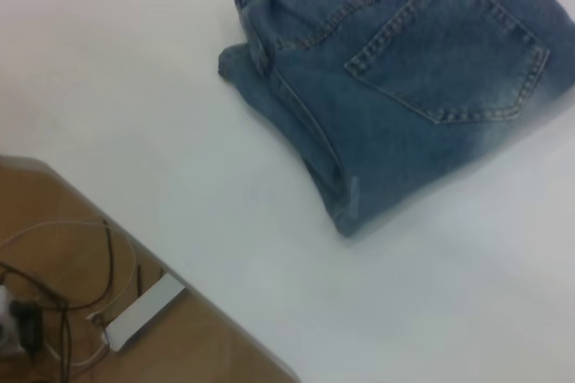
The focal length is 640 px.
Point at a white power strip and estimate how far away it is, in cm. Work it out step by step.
Position in the image: (143, 312)
Endpoints: (133, 302), (153, 324)
Apparent span = √((153 - 133)² + (324 - 302)²) = 30 px
Physical span ≈ 7.3 cm
Distance = focal length · physical span / apparent span = 640 · 7.3 / 30 = 155.7 cm
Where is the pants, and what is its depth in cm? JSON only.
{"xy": [412, 95], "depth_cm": 50.1}
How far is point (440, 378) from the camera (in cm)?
43.7
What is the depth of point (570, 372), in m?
0.426
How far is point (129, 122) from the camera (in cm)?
60.2
